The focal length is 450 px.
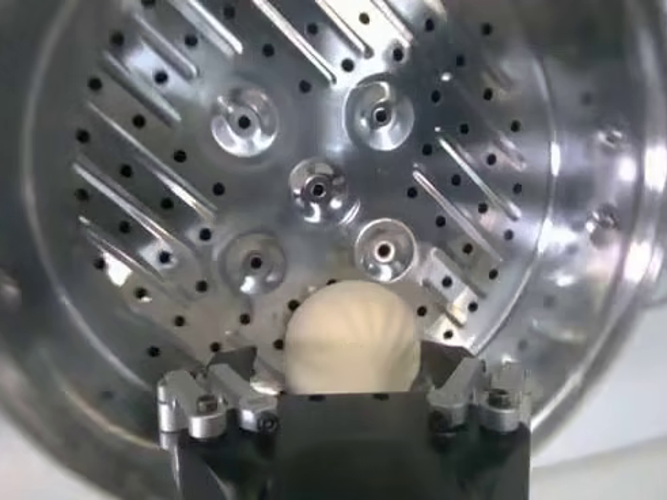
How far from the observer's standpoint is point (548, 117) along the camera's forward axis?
0.255m

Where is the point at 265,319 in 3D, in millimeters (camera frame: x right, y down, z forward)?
(-38, 39, 248)

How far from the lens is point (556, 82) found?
244 mm

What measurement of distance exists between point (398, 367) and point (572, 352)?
0.086 m

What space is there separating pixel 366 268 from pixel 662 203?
0.470 ft

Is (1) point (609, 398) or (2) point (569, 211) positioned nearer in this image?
(2) point (569, 211)

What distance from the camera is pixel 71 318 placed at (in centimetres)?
22.4

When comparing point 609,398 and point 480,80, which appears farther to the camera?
point 609,398

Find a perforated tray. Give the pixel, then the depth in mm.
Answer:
[165,177], 223 mm

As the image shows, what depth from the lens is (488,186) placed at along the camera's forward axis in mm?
260

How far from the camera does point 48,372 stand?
0.187m

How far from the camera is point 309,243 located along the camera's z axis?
0.800ft

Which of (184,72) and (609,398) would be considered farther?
(609,398)

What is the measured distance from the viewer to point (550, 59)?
0.789 ft

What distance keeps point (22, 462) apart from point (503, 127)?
1.537 feet

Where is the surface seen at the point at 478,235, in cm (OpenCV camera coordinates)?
(8.5, -0.8, 26.4)

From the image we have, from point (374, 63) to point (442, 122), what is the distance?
4.9 cm

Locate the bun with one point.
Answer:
[352,340]

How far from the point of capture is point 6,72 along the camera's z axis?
176mm
